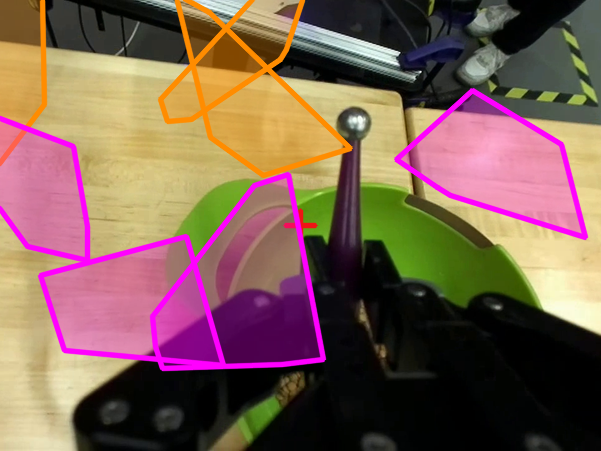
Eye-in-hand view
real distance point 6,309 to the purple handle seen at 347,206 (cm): 24.6
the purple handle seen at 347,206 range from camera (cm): 16.5
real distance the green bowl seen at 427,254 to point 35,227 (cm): 26.9
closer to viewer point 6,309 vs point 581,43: point 6,309
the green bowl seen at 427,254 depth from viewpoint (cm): 31.5
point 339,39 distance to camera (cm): 63.4
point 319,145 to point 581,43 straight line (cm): 230.1
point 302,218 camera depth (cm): 27.7
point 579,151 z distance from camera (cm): 45.6
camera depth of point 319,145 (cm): 38.7
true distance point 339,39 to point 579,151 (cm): 33.2
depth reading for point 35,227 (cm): 30.6
